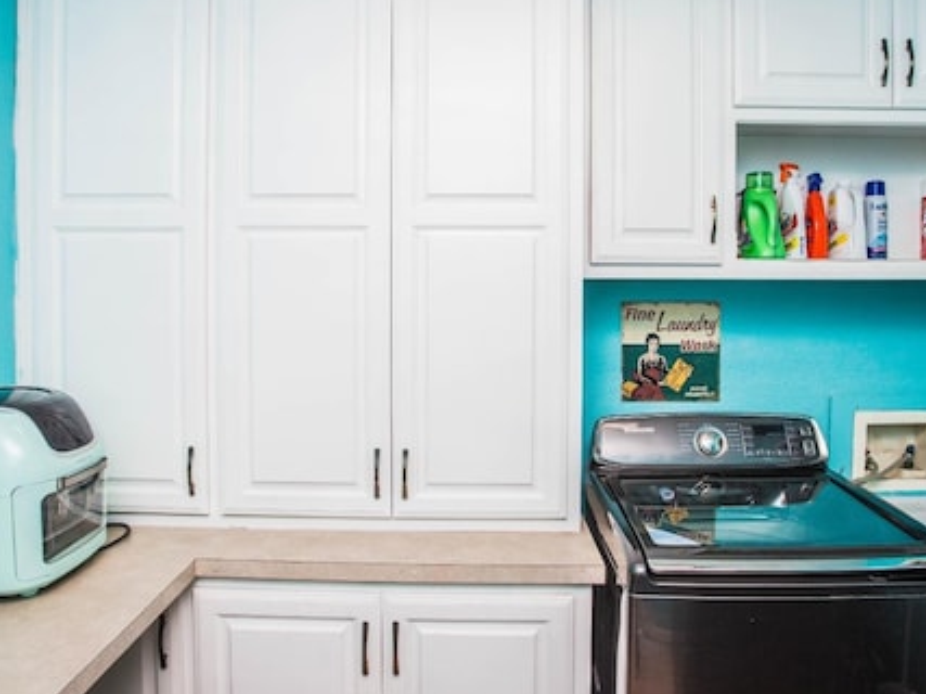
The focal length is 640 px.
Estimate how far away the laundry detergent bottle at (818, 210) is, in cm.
179.7
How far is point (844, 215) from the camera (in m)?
1.822
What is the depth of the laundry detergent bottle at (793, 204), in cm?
184.0
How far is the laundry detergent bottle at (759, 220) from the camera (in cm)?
177.2
